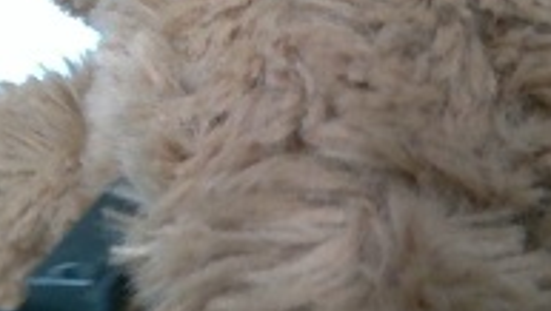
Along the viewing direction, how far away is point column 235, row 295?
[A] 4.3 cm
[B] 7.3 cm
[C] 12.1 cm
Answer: [B] 7.3 cm
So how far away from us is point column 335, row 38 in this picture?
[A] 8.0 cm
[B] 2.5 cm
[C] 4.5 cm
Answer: [A] 8.0 cm
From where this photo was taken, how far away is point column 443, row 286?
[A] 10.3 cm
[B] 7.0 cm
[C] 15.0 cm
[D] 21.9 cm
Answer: [B] 7.0 cm
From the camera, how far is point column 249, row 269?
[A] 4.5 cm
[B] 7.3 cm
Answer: [B] 7.3 cm
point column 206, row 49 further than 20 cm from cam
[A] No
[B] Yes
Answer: [A] No
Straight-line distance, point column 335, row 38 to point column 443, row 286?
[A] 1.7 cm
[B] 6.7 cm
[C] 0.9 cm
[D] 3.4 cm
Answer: [D] 3.4 cm
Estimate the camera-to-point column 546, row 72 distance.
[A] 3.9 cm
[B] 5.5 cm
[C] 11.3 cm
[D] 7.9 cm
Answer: [D] 7.9 cm
